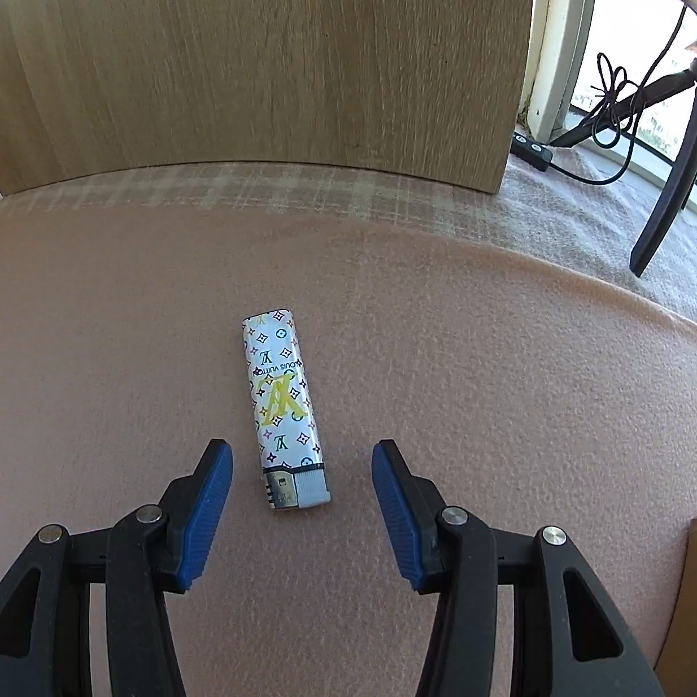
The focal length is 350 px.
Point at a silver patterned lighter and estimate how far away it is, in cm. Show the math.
Position in the image: (283, 407)
Endpoints: (253, 416), (310, 405)
Size in the image = sqrt((310 - 253)^2 + (416 - 405)^2) = 58 px
Physical size ≈ 2.3 cm
Depth = focal length * physical size / size in the image = 350 * 2.3 / 58 = 13.9 cm
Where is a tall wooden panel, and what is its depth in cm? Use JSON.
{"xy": [237, 68], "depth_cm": 15.4}
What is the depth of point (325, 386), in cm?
14.4
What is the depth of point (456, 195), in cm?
18.0
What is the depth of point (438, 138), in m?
0.162
